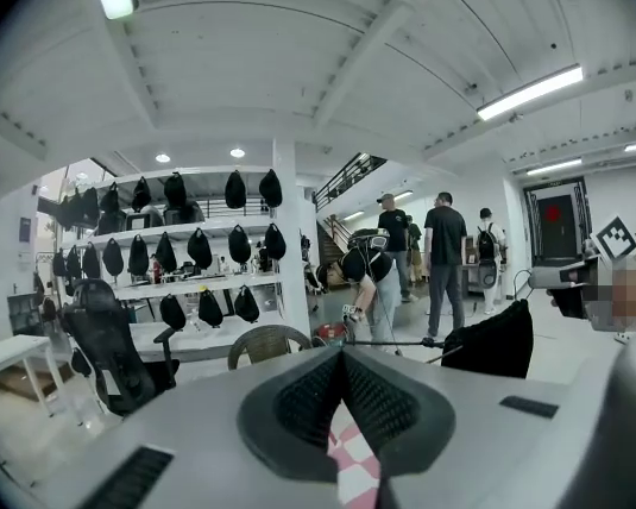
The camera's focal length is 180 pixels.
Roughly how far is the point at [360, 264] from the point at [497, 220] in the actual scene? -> 3.17 metres
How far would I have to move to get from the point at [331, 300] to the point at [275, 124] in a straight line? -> 3.08 metres
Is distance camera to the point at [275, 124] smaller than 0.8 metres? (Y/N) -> N
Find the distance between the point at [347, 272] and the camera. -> 1.53 metres
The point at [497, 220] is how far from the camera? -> 2.38 metres
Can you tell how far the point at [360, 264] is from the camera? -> 1.50 metres
